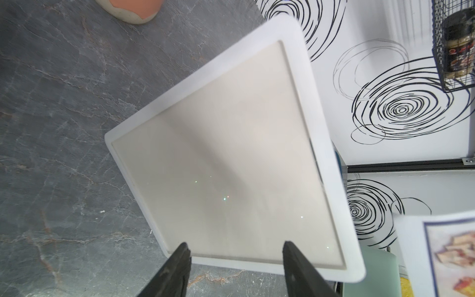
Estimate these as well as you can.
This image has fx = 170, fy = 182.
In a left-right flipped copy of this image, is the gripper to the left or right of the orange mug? left
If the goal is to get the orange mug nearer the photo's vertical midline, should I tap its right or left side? left
